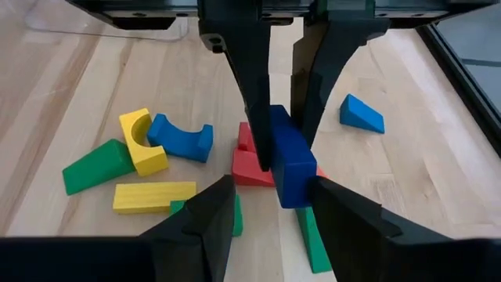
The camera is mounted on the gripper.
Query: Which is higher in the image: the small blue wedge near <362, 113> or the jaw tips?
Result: the small blue wedge near <362, 113>
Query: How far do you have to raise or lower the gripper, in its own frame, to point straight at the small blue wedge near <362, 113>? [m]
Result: down: 0.022 meters
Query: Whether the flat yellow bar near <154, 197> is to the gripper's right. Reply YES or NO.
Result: NO
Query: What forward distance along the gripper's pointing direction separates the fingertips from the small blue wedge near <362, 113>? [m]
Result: 0.210 meters
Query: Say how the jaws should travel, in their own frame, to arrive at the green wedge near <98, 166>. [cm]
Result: left: 15.7 centimeters, down: 5.0 centimeters, forward: 11.9 centimeters
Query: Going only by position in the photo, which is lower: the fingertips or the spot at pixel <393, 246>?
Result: the spot at pixel <393, 246>
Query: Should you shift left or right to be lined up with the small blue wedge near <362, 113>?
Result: right
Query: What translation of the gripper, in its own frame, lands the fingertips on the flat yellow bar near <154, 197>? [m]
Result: left: 0.099 meters, down: 0.071 meters, forward: 0.100 meters
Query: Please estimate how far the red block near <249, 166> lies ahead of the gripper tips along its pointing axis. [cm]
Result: 13.1 centimeters
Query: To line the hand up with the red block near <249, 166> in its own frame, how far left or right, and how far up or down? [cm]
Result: left: 1.4 centimeters, down: 5.5 centimeters
